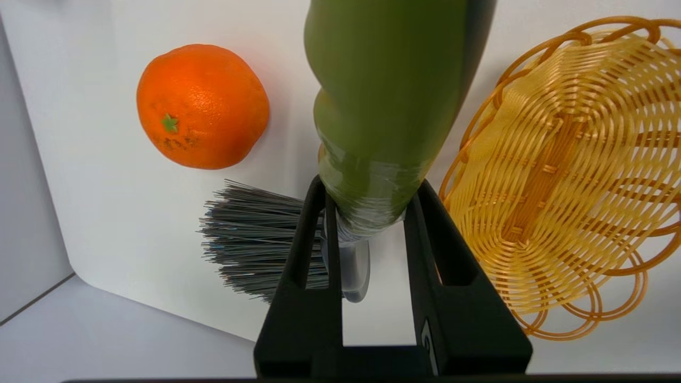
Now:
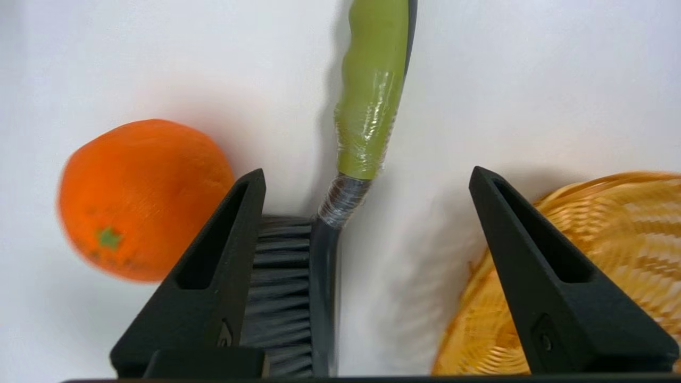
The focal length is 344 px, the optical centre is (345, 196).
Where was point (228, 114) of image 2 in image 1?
[258, 35]
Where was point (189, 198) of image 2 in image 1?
[224, 91]
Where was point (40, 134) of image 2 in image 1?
[125, 74]
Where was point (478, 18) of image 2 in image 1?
out of view
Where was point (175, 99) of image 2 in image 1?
[217, 28]
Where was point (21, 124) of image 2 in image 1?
[112, 68]
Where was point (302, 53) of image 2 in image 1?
out of view
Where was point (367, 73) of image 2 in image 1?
out of view
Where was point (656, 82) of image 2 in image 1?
out of view
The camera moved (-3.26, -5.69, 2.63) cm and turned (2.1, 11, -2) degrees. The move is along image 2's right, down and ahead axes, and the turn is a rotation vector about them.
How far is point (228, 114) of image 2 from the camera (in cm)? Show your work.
Same point in image 1: (258, 35)
Lens distortion: small
Without the rotation = (258, 35) rotated by (-2.1, -11, 2) degrees = (191, 35)
Disparity in y = 35 - 114 = -79 px
Pixels from centre = 35 - 196 = -161 px
Depth = (focal length * move down - pixels from centre * move ahead) / disparity = (344 * (-5.69) - (-161) * 2.63) / (-79) = (-1957.36 - (-423.43)) / (-79) = -1533.93 / (-79) = 19.4 cm
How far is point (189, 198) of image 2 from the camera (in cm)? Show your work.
Same point in image 1: (224, 91)
Lens distortion: small
Without the rotation = (224, 91) rotated by (-2.1, -11, 2) degrees = (149, 90)
Disparity in y = 90 - 198 = -108 px
Pixels from centre = 90 - 196 = -106 px
Depth = (focal length * move down - pixels from centre * move ahead) / disparity = (344 * (-5.69) - (-106) * 2.63) / (-108) = (-1957.36 - (-278.78)) / (-108) = -1678.58 / (-108) = 15.5 cm
